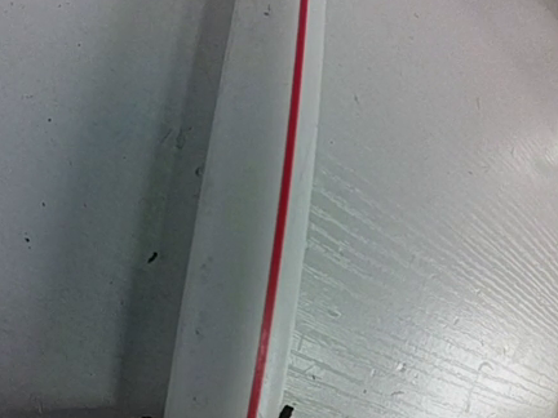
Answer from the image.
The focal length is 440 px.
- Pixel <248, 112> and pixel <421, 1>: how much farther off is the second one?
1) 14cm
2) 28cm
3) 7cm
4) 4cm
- 3)
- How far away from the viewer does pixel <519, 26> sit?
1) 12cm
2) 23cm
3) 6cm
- 2)
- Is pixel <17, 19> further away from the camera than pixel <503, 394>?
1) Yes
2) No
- 2)
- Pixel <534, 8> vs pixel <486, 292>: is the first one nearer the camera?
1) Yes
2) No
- 2)
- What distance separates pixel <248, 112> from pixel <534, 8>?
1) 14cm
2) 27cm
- 2)
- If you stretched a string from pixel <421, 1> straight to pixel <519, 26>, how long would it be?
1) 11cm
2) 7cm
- 1)
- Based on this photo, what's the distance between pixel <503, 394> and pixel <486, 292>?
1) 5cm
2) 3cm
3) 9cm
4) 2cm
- 1)
